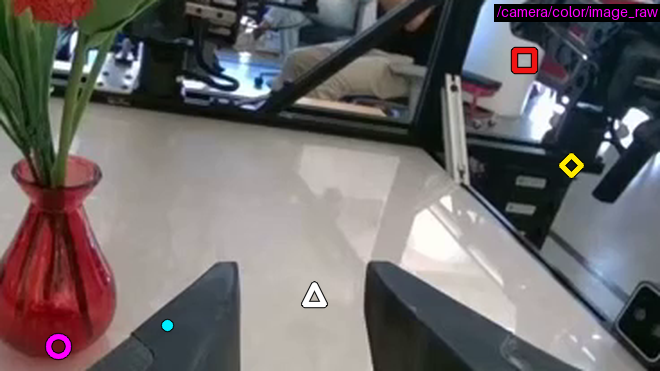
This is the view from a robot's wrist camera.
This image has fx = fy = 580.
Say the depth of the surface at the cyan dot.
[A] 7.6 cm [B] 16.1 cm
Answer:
A
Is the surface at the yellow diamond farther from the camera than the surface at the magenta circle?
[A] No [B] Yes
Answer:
B
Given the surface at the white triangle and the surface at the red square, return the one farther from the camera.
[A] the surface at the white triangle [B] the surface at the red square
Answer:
B
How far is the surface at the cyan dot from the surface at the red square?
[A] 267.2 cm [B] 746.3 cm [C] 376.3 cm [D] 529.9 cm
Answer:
D
